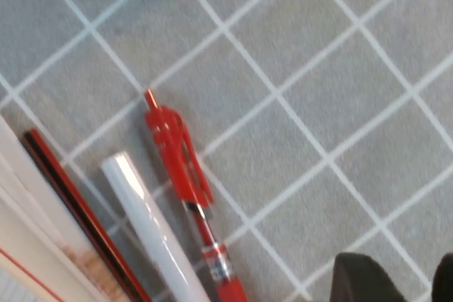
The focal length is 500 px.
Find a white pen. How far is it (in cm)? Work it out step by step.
Position in the image: (159, 232)
Edges: (162, 278), (189, 263)
Apparent size = √((189 - 162)² + (278 - 263)²) = 31 px
Physical size ≈ 1.4 cm
Depth = focal length × physical size / apparent size = 500 × 1.4 / 31 = 22.6 cm
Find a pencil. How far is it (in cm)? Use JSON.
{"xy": [77, 203], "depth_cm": 23.3}
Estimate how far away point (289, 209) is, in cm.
23.5
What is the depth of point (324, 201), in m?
0.234
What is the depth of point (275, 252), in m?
0.236
